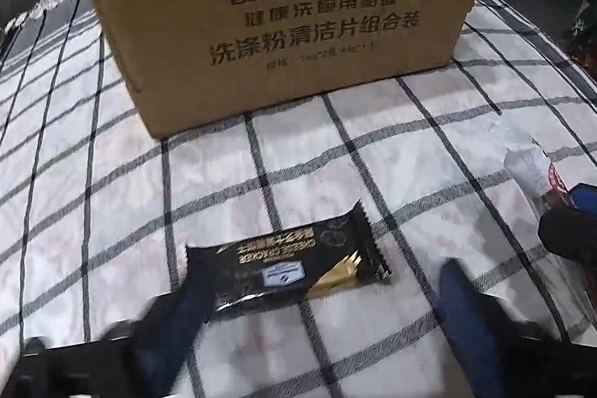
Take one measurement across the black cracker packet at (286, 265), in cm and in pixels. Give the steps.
Real size ~ 3.4 cm
Opposite edges: (278, 231), (296, 301)
Size in the image = sqrt((296 - 278)**2 + (301 - 231)**2) = 72 px
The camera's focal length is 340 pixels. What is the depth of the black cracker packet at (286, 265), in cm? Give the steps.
Distance = focal length * real size / size in the image = 340 * 3.4 / 72 = 16.1 cm
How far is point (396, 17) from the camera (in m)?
0.195
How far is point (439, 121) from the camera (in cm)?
22.2
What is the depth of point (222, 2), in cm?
14.7
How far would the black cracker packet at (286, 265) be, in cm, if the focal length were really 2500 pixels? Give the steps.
Distance = focal length * real size / size in the image = 2500 * 3.4 / 72 = 118.1 cm
